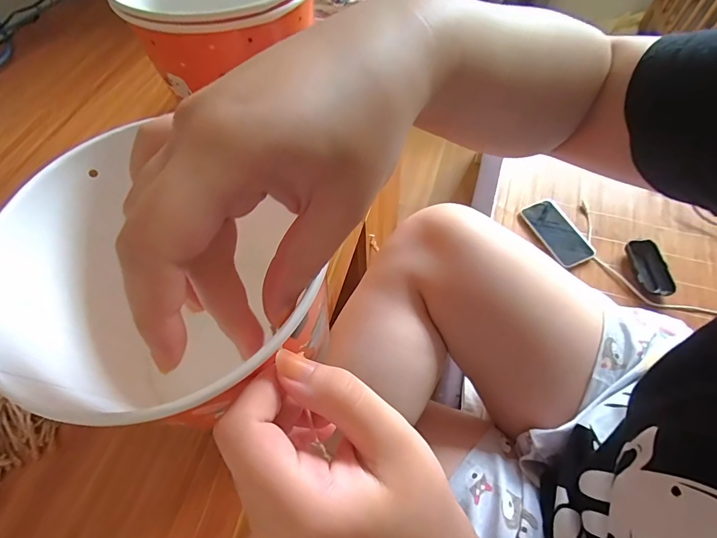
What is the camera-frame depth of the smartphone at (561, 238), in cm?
77.0
